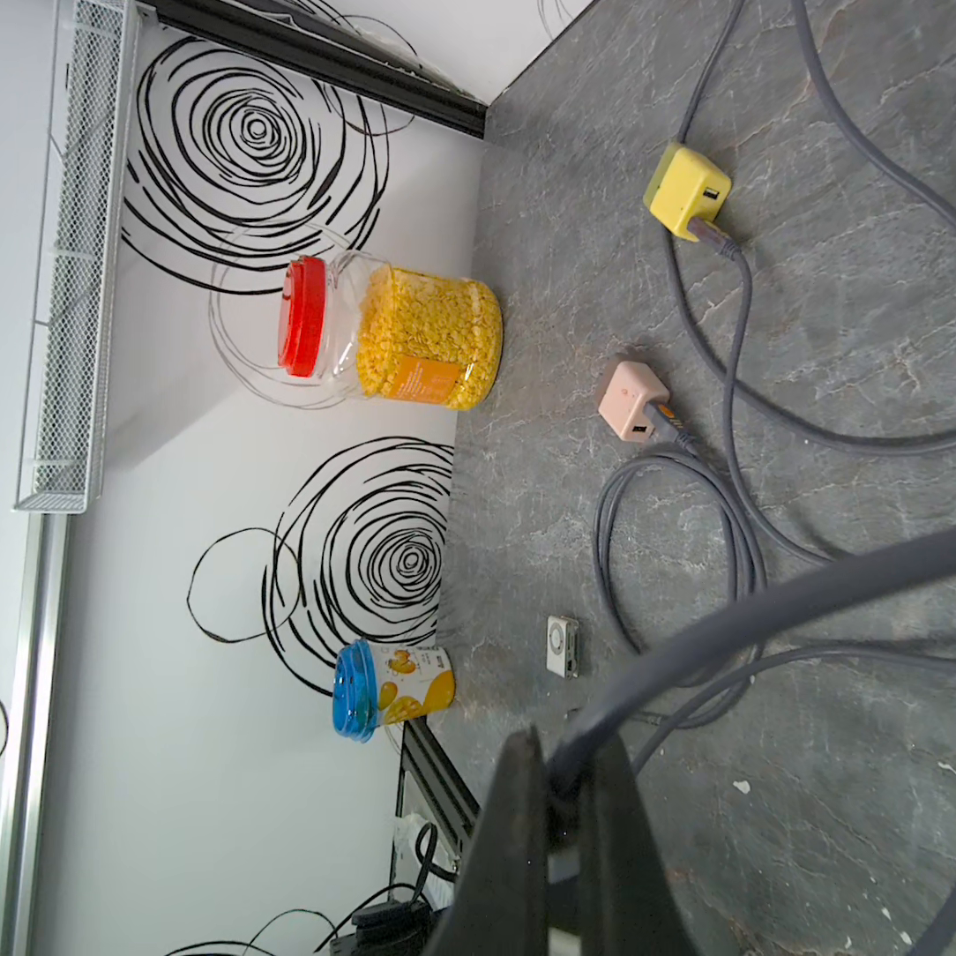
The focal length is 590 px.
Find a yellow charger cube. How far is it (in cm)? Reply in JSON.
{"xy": [689, 190], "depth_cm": 35.7}
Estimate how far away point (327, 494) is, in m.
0.72
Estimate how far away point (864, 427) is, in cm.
27.6
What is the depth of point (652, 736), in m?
0.38
